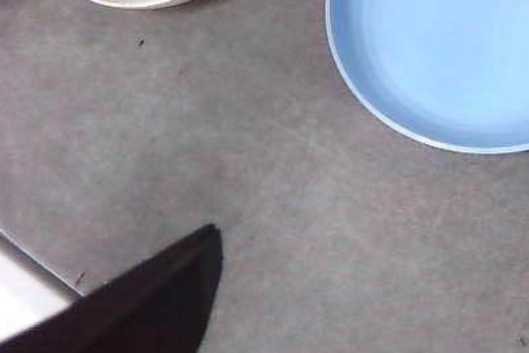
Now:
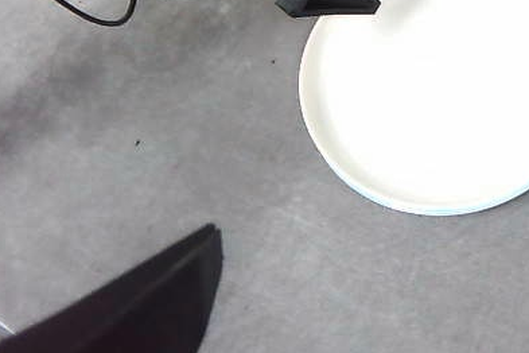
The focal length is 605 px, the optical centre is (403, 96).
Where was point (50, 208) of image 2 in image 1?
[50, 110]
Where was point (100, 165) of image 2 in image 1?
[101, 65]
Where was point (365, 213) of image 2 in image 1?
[388, 143]
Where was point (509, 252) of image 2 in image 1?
out of view
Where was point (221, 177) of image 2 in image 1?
[229, 88]
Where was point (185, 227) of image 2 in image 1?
[189, 142]
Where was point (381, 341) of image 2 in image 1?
[398, 291]
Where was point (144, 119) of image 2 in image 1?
[148, 16]
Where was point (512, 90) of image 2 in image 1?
out of view
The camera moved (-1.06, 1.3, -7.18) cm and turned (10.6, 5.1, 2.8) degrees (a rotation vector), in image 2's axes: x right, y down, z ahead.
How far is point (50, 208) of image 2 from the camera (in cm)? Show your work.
Match in image 1: (50, 110)
Lens distortion: small
With the camera's turn undone = (50, 110) rotated by (-10.6, -5.1, -2.8) degrees = (-33, 248)
Disparity in x = -33 - 50 = -83 px
Pixels from centre = -33 - 403 = -436 px
Depth = (focal length × move right - pixels from centre × move ahead) / disparity = (605 × (-1.06) - (-436) × (-7.18)) / (-83) = (-641.3 - 3130.48) / (-83) = -3771.78 / (-83) = 45.4 cm
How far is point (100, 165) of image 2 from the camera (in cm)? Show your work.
Match in image 1: (101, 65)
Lens distortion: small
With the camera's turn undone = (101, 65) rotated by (-10.6, -5.1, -2.8) degrees = (28, 196)
Disparity in x = 28 - 100 = -72 px
Pixels from centre = 28 - 403 = -375 px
Depth = (focal length × move right - pixels from centre × move ahead) / disparity = (605 × (-1.06) - (-375) × (-7.18)) / (-72) = (-641.3 - 2692.5) / (-72) = -3333.8 / (-72) = 46.3 cm
